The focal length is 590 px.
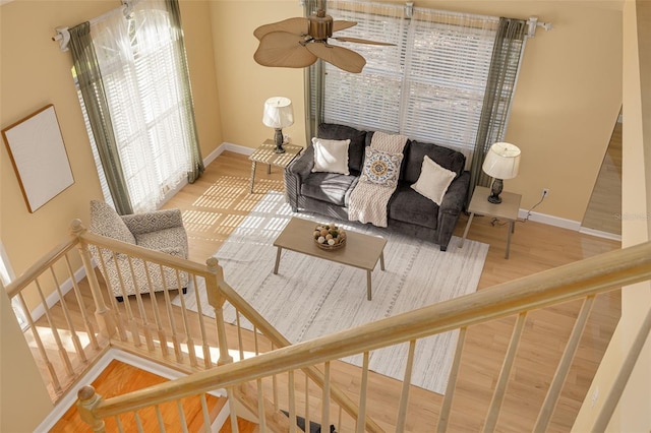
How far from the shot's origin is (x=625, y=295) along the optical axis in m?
2.00

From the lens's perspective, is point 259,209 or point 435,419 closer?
point 435,419

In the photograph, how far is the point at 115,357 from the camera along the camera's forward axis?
409 centimetres

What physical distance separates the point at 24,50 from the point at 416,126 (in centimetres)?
416

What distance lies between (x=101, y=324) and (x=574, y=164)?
5107mm

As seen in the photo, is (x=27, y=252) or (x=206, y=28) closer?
(x=27, y=252)

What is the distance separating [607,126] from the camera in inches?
242

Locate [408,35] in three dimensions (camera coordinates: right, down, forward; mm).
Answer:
(910, -1994, 6465)

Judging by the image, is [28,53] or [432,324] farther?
[28,53]

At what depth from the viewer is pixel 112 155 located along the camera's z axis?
5.82 m

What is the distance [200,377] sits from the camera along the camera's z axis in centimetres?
205

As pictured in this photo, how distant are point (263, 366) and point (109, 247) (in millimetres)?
2101

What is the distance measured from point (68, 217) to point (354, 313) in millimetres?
2896

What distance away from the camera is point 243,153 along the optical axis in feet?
27.0

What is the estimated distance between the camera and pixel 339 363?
17.3 feet

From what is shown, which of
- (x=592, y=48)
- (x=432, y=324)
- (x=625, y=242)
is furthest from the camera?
(x=592, y=48)

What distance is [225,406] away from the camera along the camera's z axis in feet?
12.8

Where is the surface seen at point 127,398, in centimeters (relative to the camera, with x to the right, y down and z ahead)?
(-81, 75, 242)

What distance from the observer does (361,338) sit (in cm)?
147

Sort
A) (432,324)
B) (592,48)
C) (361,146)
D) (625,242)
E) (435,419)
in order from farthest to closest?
(361,146), (592,48), (435,419), (625,242), (432,324)

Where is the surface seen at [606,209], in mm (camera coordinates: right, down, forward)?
(3158, -74, 6609)

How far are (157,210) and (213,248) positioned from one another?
0.75 m

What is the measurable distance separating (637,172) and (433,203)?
4056 mm
